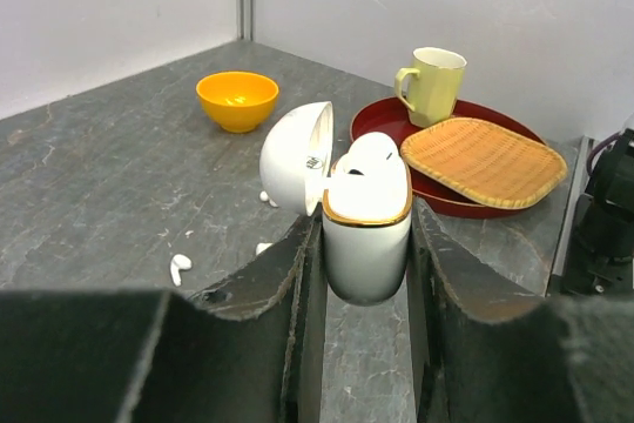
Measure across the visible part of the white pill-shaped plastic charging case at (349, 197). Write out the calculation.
Actual span ≈ 5.2 cm
Endpoints: (291, 112), (403, 275)
Apparent span = √((403 - 291)² + (275 - 112)²) = 198 px
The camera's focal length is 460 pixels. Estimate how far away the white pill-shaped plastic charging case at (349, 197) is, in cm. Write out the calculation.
Depth = focal length × actual span / apparent span = 460 × 5.2 / 198 = 12.1 cm
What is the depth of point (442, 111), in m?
0.712
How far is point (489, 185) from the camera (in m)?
0.596
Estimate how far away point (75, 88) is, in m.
0.714
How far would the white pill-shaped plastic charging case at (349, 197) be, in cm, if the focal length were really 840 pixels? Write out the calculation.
Depth = focal length × actual span / apparent span = 840 × 5.2 / 198 = 22.1 cm
